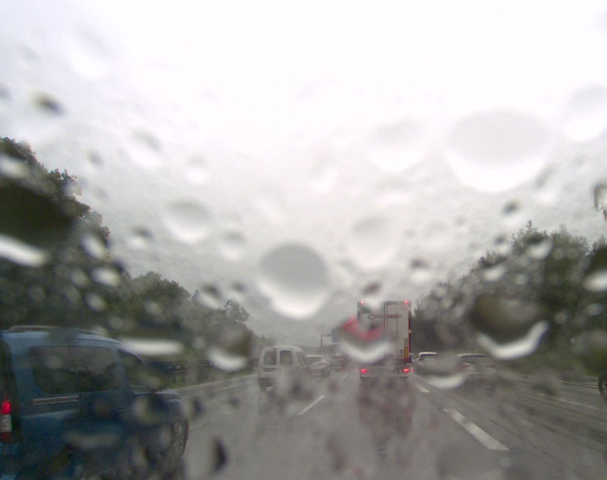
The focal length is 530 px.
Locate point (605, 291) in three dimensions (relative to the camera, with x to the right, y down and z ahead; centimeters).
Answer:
(4007, 636, 6496)

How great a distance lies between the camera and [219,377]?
118 feet

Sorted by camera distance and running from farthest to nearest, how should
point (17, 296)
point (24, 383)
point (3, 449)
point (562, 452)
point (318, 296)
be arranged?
point (17, 296) → point (318, 296) → point (562, 452) → point (24, 383) → point (3, 449)

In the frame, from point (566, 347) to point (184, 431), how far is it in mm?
52446

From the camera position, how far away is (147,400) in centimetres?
679

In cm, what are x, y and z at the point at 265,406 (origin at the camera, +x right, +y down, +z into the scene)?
(-146, 663, 2078)

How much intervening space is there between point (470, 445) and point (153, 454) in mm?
4811

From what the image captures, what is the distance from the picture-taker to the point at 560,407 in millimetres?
12568

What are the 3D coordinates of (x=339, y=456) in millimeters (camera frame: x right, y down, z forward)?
(531, 3092, 7221)

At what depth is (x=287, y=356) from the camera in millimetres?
21202

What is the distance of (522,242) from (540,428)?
71.5 m

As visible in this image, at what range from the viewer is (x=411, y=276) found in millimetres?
24743

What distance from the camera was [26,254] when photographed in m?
64.2

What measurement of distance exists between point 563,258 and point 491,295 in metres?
18.8

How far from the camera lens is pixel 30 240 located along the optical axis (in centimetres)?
6311

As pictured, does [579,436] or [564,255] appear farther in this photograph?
[564,255]

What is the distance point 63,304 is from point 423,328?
203 ft

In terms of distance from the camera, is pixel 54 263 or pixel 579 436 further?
pixel 54 263

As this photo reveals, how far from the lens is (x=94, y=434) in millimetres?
5438

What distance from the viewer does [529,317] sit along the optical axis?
5500cm

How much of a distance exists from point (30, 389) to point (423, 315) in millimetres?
21739

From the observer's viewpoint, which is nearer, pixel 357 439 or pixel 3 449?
pixel 3 449

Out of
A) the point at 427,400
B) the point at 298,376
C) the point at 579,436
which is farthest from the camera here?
the point at 427,400
